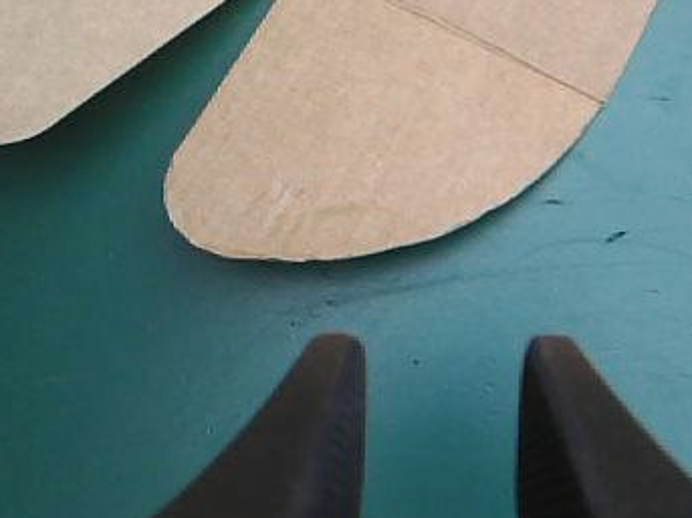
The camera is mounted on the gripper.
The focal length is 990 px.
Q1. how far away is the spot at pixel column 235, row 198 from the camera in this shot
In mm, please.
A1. The camera is separated from the spot at pixel column 235, row 198 by 141 millimetres.

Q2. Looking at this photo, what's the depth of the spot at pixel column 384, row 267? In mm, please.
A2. From the viewpoint of this photo, the spot at pixel column 384, row 267 is 144 millimetres away.

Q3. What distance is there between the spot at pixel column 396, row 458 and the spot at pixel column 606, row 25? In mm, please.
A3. The spot at pixel column 606, row 25 lies at a distance from the spot at pixel column 396, row 458 of about 69 millimetres.

